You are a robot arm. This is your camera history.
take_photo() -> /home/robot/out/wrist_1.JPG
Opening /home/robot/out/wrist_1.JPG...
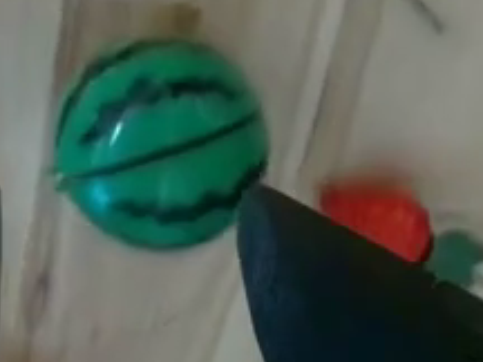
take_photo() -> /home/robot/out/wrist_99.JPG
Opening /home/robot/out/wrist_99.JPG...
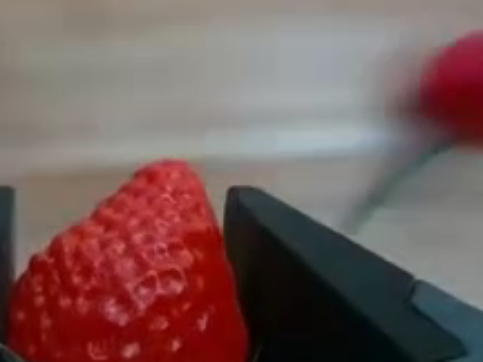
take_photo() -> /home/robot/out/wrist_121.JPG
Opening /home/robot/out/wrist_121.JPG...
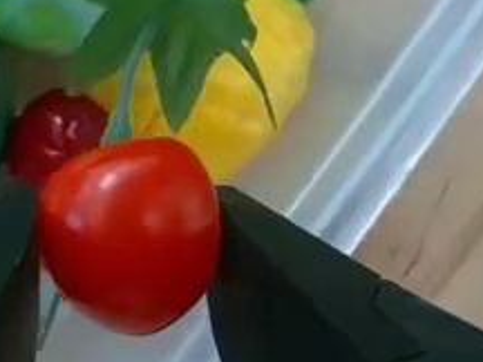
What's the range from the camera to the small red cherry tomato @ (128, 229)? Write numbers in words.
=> nine centimetres
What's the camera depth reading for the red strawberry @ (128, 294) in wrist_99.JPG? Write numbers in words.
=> nine centimetres
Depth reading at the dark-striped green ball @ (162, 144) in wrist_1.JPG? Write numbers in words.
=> nineteen centimetres
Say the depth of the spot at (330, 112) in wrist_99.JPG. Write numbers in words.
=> sixteen centimetres
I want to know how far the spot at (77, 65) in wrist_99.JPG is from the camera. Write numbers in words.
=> fourteen centimetres
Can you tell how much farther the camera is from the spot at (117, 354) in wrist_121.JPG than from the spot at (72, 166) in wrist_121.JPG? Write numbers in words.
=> ten centimetres
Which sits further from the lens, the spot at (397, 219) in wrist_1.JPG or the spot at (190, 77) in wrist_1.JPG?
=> the spot at (397, 219) in wrist_1.JPG
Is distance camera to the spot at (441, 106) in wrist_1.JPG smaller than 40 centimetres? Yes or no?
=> yes
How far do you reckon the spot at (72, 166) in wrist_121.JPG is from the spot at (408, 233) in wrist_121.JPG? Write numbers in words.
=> fifteen centimetres
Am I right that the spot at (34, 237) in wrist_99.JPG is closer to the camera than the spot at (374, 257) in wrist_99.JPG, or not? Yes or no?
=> no
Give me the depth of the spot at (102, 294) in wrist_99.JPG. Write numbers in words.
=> nine centimetres
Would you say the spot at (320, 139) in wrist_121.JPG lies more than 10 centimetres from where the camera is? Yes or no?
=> yes
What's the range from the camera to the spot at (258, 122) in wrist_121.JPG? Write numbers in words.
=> sixteen centimetres
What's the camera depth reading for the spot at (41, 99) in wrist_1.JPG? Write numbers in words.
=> twenty-three centimetres
